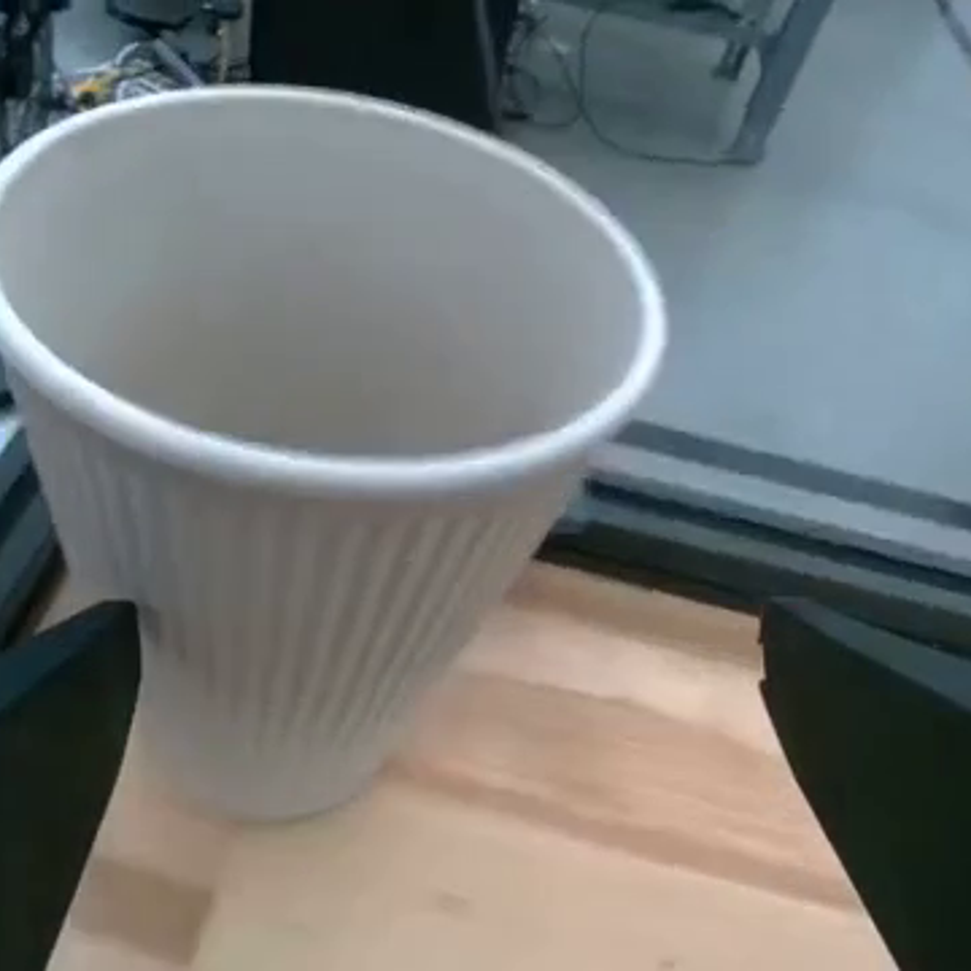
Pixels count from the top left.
Lining up with the white ribbed paper cup near (306,432) — what's the left/right and up/down move for the gripper?
Answer:
Left 2.3 centimeters; up 1.2 centimeters
Distance of the white ribbed paper cup near (306,432) from the lens?
Answer:
15.6 centimeters
